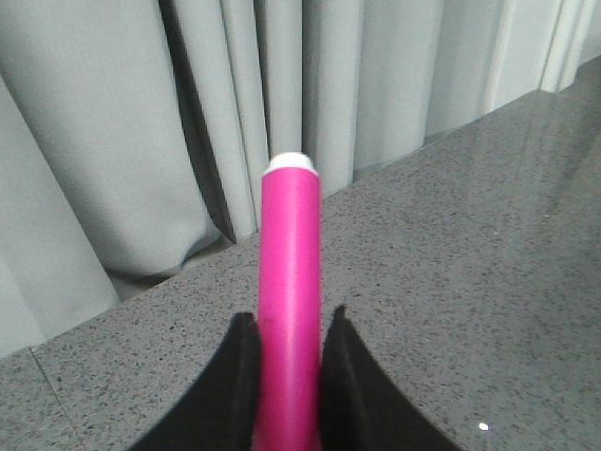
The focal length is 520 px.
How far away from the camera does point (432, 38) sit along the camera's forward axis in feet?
1.68

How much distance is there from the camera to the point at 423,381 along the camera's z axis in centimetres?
33.3

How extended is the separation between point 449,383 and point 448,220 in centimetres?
17.9

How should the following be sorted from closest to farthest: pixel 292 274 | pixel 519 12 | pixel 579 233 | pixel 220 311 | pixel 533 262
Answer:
pixel 292 274 < pixel 220 311 < pixel 533 262 < pixel 579 233 < pixel 519 12

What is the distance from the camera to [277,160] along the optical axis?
0.422ft

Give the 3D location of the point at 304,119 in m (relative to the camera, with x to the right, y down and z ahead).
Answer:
(0.004, -0.102, 0.497)

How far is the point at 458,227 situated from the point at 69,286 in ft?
1.04

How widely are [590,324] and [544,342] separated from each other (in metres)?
0.04

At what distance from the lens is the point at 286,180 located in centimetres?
12.2

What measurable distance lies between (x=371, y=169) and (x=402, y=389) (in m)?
0.30

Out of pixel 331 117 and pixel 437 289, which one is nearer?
pixel 437 289

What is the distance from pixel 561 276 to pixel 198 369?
283mm

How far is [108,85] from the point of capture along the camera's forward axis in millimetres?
340

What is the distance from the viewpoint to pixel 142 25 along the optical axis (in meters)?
0.33

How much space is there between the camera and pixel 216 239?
47.9cm

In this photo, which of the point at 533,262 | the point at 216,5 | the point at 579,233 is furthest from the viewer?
the point at 579,233

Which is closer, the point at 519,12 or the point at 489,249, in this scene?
the point at 489,249

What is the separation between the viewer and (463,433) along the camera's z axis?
305mm

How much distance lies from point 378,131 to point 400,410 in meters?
0.50

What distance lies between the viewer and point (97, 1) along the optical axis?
0.31 m

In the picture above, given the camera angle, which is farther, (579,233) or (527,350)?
(579,233)

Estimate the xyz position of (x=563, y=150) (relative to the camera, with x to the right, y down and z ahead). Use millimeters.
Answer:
(288, -82, 575)

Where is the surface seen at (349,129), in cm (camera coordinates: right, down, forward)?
(4.6, -9.1, 49.2)
